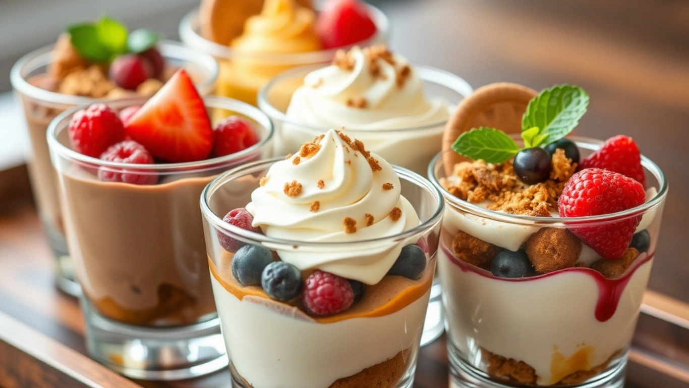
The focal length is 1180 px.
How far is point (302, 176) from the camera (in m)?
0.347
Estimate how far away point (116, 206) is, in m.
0.378
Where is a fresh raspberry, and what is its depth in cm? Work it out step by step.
Location: (602, 203)
Endpoints: (584, 170), (623, 252)
Size in pixels = sqrt((623 - 584)^2 + (252 - 170)^2) = 91 px
Real size: about 2.7 cm
Distance = focal length * real size / size in pixels = 1180 * 2.7 / 91 = 35.0 cm
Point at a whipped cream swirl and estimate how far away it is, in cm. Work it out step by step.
Location: (335, 208)
Endpoints: (266, 175), (412, 241)
Size in pixels = sqrt((412 - 266)^2 + (241 - 175)^2) = 160 px
Real size: about 4.6 cm
Distance = focal length * real size / size in pixels = 1180 * 4.6 / 160 = 33.9 cm
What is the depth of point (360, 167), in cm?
34.8
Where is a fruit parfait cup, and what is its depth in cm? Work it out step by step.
Location: (150, 224)
Endpoints: (141, 378), (171, 77)
Size in pixels = sqrt((171 - 141)^2 + (378 - 77)^2) = 302 px
Real size: about 10.0 cm
Distance = focal length * real size / size in pixels = 1180 * 10.0 / 302 = 39.1 cm
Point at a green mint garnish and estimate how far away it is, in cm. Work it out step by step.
Location: (534, 126)
Endpoints: (460, 154), (587, 99)
Size in pixels = sqrt((587 - 460)^2 + (154 - 99)^2) = 138 px
Real size: about 4.4 cm
Distance = focal length * real size / size in pixels = 1180 * 4.4 / 138 = 37.6 cm
